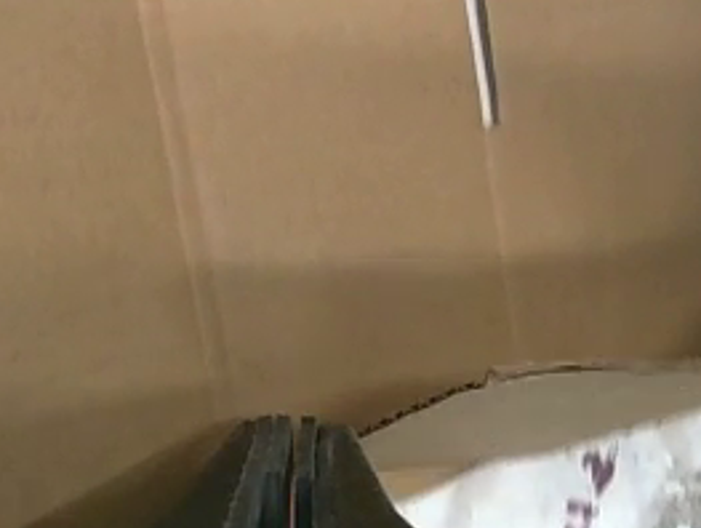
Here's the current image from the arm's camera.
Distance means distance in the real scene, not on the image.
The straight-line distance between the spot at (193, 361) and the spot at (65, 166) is 33 mm.
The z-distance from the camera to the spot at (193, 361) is 153 mm.
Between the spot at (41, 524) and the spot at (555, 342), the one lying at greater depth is the spot at (555, 342).
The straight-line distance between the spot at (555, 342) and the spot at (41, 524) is 103 mm.
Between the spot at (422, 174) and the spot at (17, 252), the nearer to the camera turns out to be the spot at (17, 252).
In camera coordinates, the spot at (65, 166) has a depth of 143 mm.
